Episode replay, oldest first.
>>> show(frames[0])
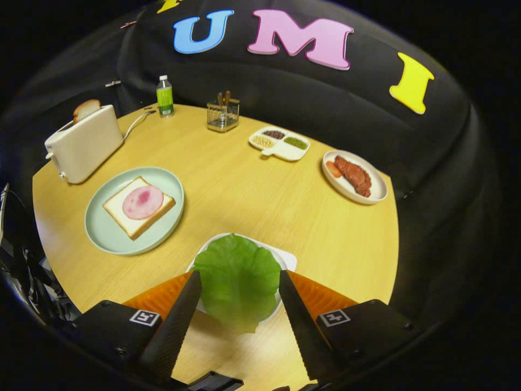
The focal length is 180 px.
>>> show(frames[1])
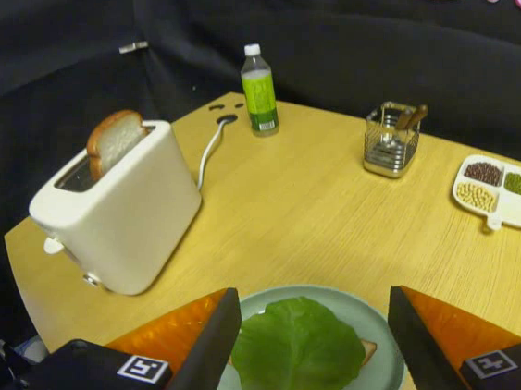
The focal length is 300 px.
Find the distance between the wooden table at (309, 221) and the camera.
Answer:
Its depth is about 41.2 centimetres.
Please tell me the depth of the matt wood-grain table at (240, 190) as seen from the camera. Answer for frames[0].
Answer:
It's roughly 35.7 centimetres from the lens.
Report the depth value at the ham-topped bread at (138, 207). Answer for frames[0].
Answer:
Around 24.8 centimetres.
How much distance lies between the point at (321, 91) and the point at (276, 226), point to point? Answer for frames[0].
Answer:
About 49.8 centimetres.
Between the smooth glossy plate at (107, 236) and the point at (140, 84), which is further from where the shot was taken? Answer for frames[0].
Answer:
I think the point at (140, 84).
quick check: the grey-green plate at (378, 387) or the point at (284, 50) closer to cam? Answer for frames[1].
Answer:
The grey-green plate at (378, 387) is closest.
